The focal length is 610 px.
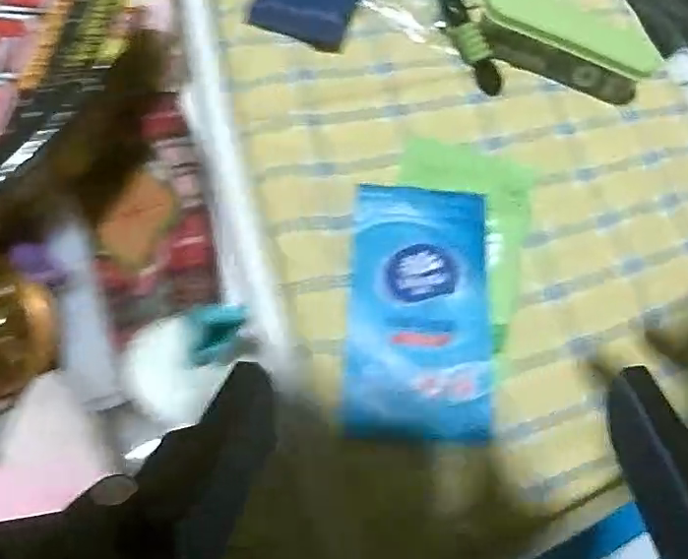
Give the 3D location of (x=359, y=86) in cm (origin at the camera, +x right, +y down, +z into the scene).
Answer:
(0.7, -10.7, 32.5)

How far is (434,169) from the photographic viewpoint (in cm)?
31.2

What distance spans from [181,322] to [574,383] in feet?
0.605

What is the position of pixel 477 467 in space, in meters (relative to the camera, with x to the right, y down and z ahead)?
(0.058, 0.087, 0.262)

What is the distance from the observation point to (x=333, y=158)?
0.308m

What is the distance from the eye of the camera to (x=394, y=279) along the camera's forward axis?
287 millimetres

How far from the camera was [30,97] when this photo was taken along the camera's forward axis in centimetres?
19.6

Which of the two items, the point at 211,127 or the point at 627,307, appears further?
the point at 627,307

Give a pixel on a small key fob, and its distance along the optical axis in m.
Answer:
(469,39), 0.329 m

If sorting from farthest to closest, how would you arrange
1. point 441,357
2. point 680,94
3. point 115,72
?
point 680,94 → point 441,357 → point 115,72

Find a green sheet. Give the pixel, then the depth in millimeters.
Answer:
(505, 188), 312 millimeters

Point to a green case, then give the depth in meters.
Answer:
(567,39), 0.305 meters

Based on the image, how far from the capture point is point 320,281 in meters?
0.285

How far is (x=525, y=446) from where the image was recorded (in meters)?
0.266

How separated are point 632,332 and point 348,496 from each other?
166mm

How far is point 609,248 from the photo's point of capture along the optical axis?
0.999 feet

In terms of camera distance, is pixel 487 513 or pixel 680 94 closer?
pixel 487 513

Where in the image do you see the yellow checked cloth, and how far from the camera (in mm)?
(612, 188), 318 mm

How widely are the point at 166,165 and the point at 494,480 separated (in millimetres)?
202

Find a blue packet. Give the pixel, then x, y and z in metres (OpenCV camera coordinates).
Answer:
(420, 309), at (0.036, 0.014, 0.283)

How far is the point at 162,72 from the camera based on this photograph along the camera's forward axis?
27.6 centimetres

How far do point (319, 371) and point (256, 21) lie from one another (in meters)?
0.202
